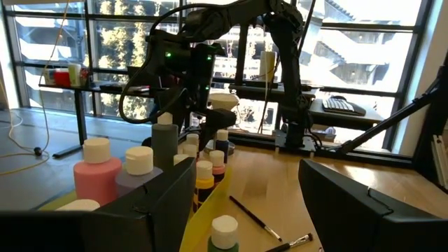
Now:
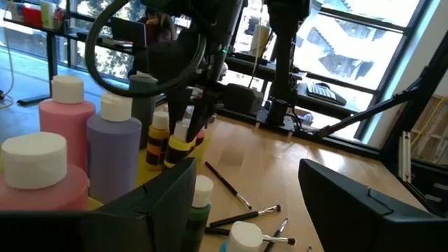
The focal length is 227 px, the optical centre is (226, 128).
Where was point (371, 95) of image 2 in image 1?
[392, 99]
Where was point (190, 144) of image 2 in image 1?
[212, 181]
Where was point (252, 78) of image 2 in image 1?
[266, 102]
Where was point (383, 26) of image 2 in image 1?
[390, 29]
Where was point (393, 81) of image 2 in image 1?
[414, 80]
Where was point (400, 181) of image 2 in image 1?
[442, 190]
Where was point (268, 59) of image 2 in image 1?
[279, 81]
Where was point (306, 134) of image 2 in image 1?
[328, 152]
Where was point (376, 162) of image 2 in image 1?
[411, 171]
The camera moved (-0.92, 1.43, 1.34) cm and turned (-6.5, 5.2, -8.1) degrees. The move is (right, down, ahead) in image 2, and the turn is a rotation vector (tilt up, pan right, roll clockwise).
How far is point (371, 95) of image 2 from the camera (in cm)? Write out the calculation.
Match in image 1: (392, 99)
Lens distortion: small
Corrected for the turn = (392, 99) rotated by (6.5, -5.2, 8.1) degrees = (368, 96)
Parallax in x = 368 - 371 = -3 px, too small to triangulate
Depth ~ 322.8 cm
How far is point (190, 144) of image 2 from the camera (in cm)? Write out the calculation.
Match in image 1: (212, 181)
Lens distortion: small
Corrected for the turn = (212, 181) rotated by (6.5, -5.2, 8.1) degrees = (186, 151)
Parallax in y = 151 - 144 = 7 px, too small to triangulate
Depth ~ 34.4 cm
